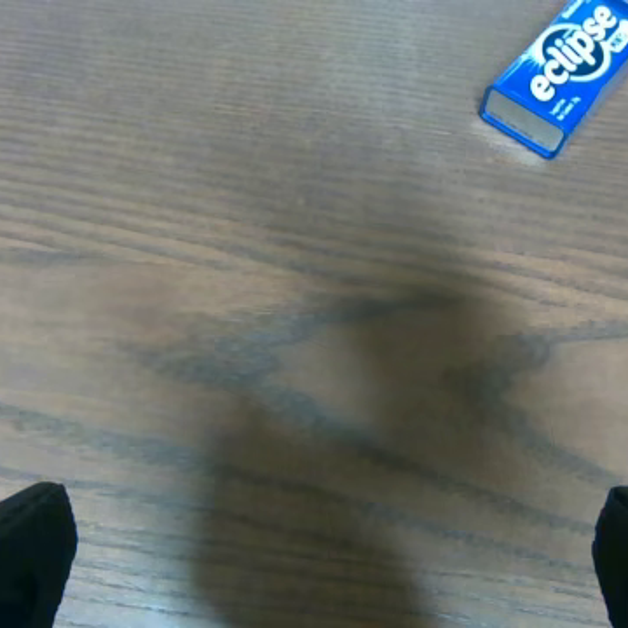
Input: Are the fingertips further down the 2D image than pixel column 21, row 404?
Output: Yes.
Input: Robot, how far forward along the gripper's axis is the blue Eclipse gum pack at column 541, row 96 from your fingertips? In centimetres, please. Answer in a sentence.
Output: In the gripper's forward direction, the gap from the tips to the blue Eclipse gum pack at column 541, row 96 measures 17.2 centimetres.
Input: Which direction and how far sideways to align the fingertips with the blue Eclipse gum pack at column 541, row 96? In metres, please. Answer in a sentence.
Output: In the left-right direction, the blue Eclipse gum pack at column 541, row 96 is displaced from the claw by 0.085 metres right.
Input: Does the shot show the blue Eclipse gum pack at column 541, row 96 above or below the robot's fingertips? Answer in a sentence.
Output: The blue Eclipse gum pack at column 541, row 96 appears above the robot's fingertips in the shot.
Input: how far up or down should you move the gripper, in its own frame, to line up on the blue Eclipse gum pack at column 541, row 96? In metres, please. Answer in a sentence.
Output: The up/down move of the end effector in its own frame that lines it up with the blue Eclipse gum pack at column 541, row 96 is 0.052 metres up.
